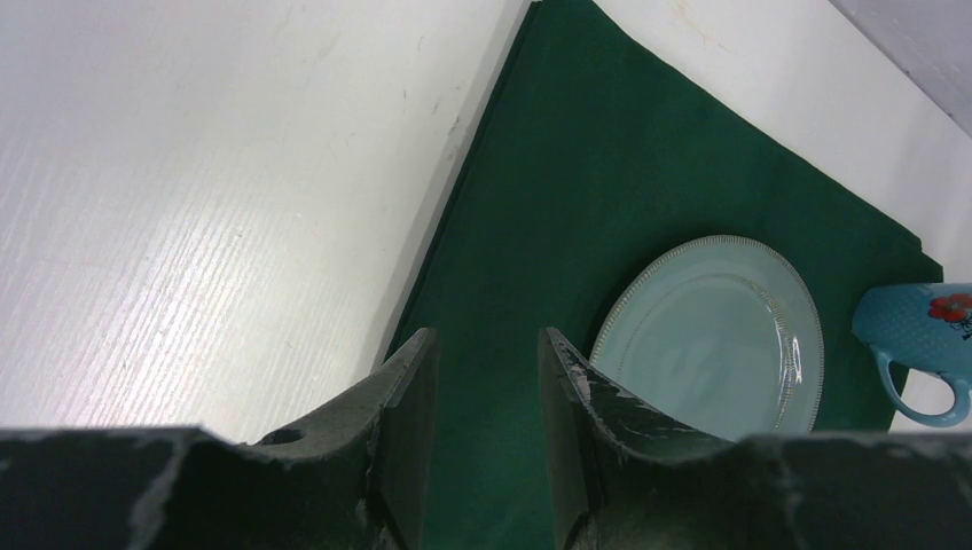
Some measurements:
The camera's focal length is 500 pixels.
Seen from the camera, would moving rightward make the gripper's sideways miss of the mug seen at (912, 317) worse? No
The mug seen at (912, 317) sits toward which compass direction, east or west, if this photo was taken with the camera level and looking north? East
